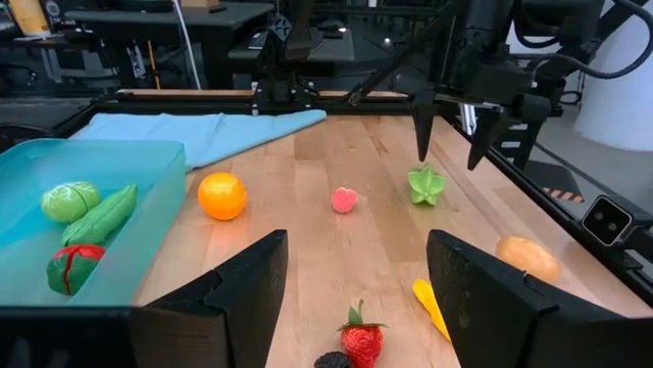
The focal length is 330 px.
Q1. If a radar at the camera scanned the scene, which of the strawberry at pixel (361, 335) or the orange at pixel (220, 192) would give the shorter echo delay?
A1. the strawberry

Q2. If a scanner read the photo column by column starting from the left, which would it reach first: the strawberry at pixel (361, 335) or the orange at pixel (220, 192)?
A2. the orange

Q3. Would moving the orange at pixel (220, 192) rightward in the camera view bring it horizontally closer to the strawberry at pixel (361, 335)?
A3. yes

